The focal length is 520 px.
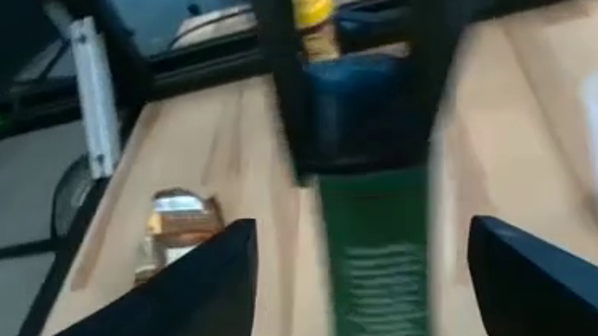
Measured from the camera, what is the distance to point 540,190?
1.069 ft

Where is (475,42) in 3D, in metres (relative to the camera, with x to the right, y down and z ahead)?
(0.161, -0.114, 0.466)

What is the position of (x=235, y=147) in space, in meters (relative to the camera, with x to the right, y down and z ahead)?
(-0.055, -0.019, 0.466)

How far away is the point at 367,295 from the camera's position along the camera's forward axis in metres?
0.127

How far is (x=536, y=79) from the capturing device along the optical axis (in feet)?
1.321

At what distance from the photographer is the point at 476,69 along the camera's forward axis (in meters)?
0.437

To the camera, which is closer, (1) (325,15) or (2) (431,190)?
(2) (431,190)

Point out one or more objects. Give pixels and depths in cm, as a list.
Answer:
- box [380, 272]: 12.4 cm

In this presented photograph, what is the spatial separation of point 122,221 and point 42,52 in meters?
3.200

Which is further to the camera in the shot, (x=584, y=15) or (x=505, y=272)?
(x=584, y=15)

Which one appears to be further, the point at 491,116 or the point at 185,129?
the point at 185,129

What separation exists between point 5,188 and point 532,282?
249.4 cm

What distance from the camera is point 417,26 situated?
12.9 cm

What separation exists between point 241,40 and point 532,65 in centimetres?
30.3

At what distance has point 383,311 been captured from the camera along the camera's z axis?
12.9 centimetres

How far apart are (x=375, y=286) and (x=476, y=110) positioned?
308 millimetres

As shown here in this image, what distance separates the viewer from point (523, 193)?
1.078 feet

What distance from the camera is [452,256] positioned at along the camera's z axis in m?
0.312
